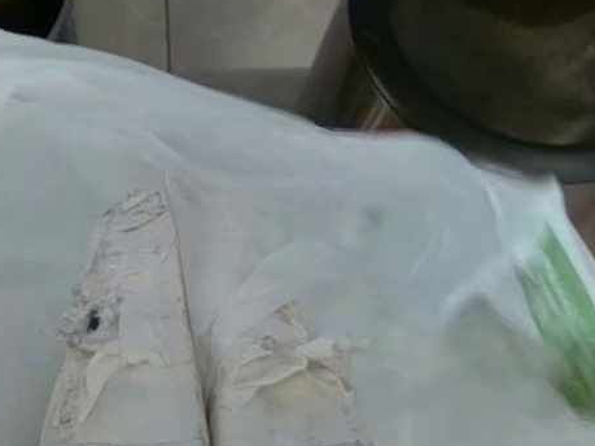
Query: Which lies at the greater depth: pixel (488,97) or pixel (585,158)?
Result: pixel (488,97)
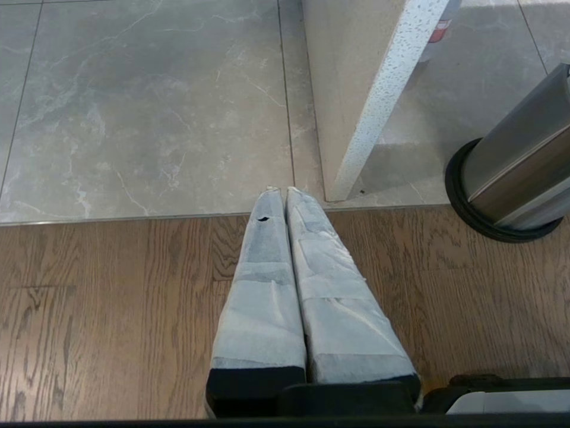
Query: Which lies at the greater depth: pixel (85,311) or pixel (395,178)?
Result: pixel (395,178)
